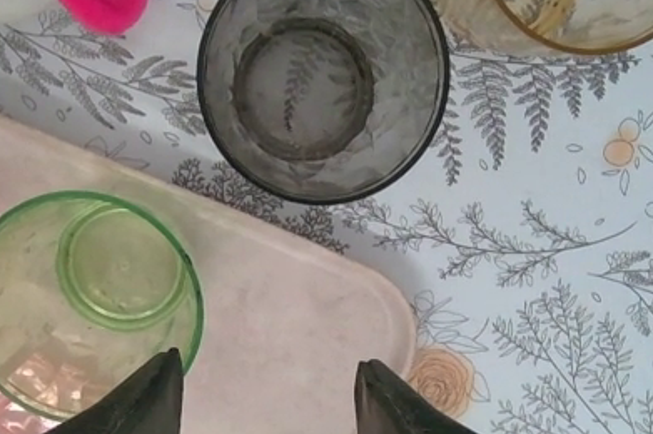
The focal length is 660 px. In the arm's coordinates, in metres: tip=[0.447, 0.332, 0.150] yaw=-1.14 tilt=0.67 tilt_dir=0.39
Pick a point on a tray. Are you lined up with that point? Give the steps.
Tray: at (289, 287)
Where the gripper would land if lowered straight down: (262, 269)
Offset right in the picture ≈ 0.012 m
Offset up in the picture ≈ -0.008 m
Picture right, in the arm's axes = (cos(yaw), sin(yaw)) = (cos(-1.14), sin(-1.14)) = (0.418, -0.909)
Picture up, in the arm's axes = (-sin(yaw), cos(yaw)) = (0.909, 0.418)
Move = offset right * picture right + offset up * picture up = 0.012 * (0.418, -0.909) + (-0.008) * (0.909, 0.418) = (-0.002, -0.014) m
Target = tip + move = (0.447, 0.332) + (-0.002, -0.014) = (0.445, 0.318) m
Distance to move = sqrt((-0.002)^2 + (-0.014)^2) = 0.014 m
Lined up (within 0.02 m)? 0.014 < 0.02, so yes
